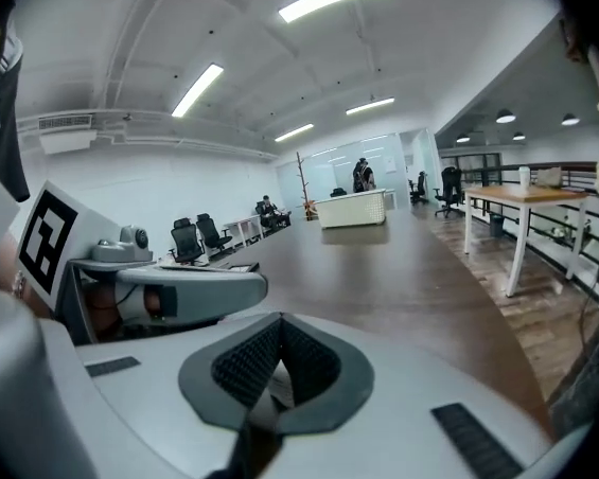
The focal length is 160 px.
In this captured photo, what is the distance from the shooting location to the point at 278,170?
549.5 cm

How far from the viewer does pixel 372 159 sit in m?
4.135

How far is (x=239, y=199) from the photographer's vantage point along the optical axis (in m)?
4.401

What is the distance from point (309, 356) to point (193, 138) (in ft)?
15.086

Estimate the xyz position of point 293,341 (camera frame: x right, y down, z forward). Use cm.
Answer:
(-0.3, 6.3, 8.9)

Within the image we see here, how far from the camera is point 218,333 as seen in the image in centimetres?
7.1

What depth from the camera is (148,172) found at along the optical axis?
7.757 ft

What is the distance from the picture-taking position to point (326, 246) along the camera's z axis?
22.38 inches

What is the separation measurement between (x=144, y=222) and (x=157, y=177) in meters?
1.011

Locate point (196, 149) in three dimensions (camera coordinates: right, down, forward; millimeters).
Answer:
(-2606, -2317, 3300)

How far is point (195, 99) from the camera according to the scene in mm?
1656

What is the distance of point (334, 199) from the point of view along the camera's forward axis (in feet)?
2.508

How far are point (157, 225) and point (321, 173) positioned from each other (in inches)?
181.90

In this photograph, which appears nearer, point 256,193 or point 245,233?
point 245,233

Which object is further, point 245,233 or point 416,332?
point 245,233

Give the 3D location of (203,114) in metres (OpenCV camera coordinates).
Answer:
(-2.370, -3.159, 2.982)

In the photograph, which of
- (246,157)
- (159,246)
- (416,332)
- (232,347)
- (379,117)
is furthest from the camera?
(246,157)

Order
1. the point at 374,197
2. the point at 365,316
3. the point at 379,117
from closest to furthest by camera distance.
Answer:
the point at 365,316 < the point at 374,197 < the point at 379,117

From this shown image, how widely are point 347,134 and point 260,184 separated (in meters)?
3.196

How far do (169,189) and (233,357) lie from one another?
4.058m

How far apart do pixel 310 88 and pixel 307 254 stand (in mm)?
4671

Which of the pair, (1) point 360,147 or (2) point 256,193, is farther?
(2) point 256,193

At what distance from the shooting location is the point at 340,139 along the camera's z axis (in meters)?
4.280
